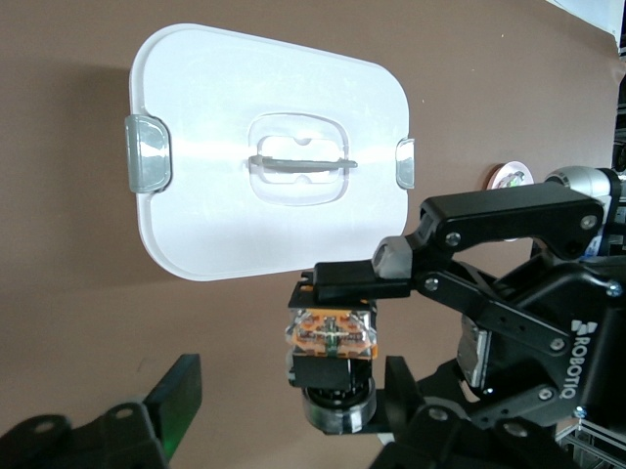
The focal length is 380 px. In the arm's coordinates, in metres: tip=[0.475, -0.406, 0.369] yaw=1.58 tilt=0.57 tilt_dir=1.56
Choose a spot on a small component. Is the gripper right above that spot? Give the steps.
Small component: pixel (318, 332)
Going straight down, the gripper lands at: (292, 381)
Error right in the image ≈ 0.003 m
Error up in the image ≈ 0.026 m
Image right, in the arm's axes = (cos(yaw), sin(yaw)) = (cos(1.58), sin(1.58)) = (-0.009, 1.000)
Image up, in the arm's axes = (-sin(yaw), cos(yaw)) = (-1.000, -0.009)
Move = error right * image right + error up * image up = 0.003 * (-0.009, 1.000) + 0.026 * (-1.000, -0.009) = (-0.026, 0.003) m
Target = tip + move = (0.475, -0.406) + (-0.026, 0.003) = (0.449, -0.403) m
Distance to move = sqrt((-0.026)^2 + 0.003^2) = 0.026 m
Lined up (within 0.02 m)? 0.026 >= 0.02, so no
